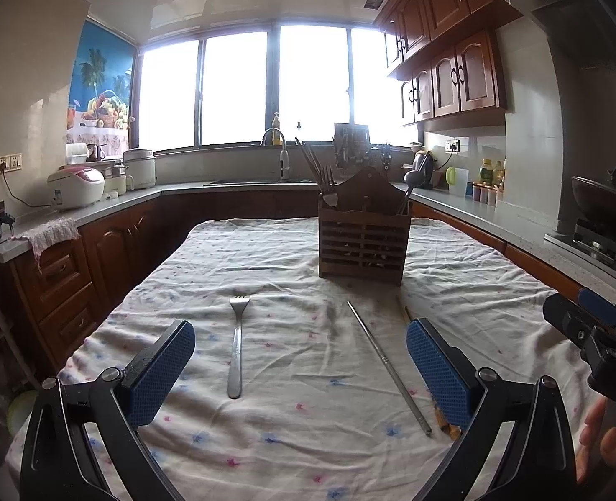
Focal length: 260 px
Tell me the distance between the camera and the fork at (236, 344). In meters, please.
Roughly 0.264 m

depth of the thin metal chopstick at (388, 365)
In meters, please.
Roughly 0.235 m

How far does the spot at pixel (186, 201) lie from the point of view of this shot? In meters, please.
Roughly 1.398 m

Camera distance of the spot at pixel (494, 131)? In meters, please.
Roughly 1.092 m

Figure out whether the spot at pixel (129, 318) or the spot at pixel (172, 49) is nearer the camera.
The spot at pixel (129, 318)

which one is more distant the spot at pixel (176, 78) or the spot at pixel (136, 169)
The spot at pixel (176, 78)

